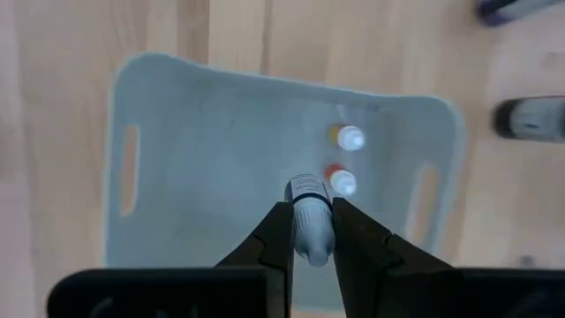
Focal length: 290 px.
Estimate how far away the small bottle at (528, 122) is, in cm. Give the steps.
Real size ≈ 3.1 cm
Opposite edges: (528, 98), (528, 139)
Size in the image = 139 - 98 = 41 px
Depth = focal length * real size / size in the image = 290 * 3.1 / 41 = 21.9 cm
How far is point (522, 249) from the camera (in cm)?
26.6
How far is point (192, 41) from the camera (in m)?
0.210
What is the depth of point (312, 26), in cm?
21.5
